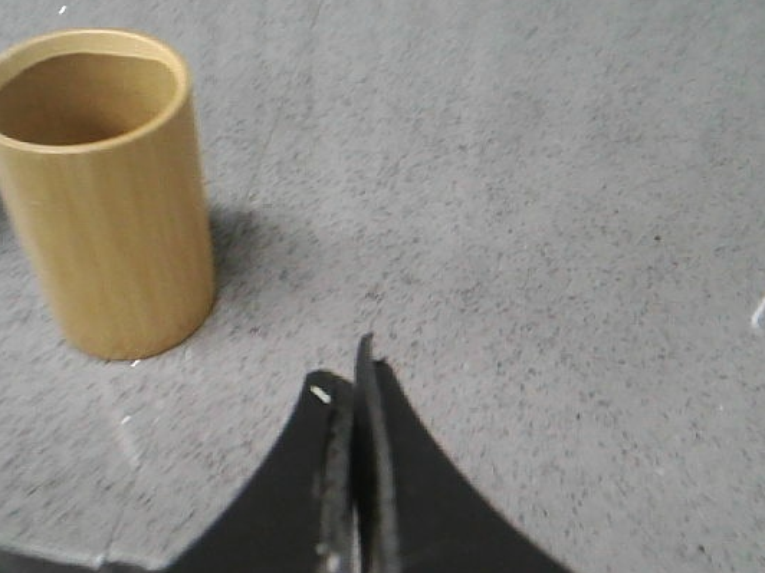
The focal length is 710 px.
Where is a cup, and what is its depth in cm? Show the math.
Position in the image: (81, 112)
Opposite edges: (59, 32), (167, 348)
Size in pixels = √((167 - 59)² + (348 - 32)²) = 334 px
Physical size ≈ 14.8 cm
Depth = focal length · physical size / size in pixels = 710 · 14.8 / 334 = 31.5 cm
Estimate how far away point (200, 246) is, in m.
0.323
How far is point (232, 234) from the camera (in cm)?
39.6
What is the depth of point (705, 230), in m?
0.407
